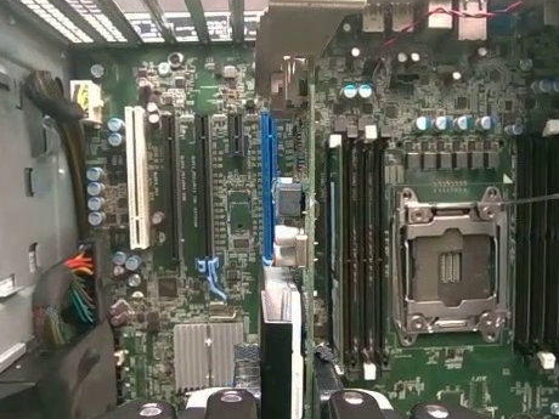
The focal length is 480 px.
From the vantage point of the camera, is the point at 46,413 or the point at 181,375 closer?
the point at 46,413

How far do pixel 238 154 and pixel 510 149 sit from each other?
0.574 feet

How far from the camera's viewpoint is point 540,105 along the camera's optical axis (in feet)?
1.020

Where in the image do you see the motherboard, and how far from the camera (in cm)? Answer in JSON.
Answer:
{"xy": [238, 207], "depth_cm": 30.3}

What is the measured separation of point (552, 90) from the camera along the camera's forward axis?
0.308 meters

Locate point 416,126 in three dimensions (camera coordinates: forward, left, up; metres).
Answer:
(0.302, -0.085, 0.052)

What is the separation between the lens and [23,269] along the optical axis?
22.8 cm

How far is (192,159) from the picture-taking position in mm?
298

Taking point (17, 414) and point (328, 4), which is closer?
point (328, 4)

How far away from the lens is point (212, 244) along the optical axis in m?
0.302

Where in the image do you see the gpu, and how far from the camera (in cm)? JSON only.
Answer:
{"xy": [281, 383], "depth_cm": 12.2}

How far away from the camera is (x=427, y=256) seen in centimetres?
31.0

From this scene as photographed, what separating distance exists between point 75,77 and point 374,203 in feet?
0.664

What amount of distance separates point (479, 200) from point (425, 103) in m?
0.072

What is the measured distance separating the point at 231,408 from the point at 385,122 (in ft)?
0.784

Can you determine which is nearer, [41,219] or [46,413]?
[46,413]

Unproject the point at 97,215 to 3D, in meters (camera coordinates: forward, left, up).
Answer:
(0.291, 0.112, -0.004)

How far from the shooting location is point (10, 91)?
21.9cm

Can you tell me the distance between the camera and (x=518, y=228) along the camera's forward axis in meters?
0.313
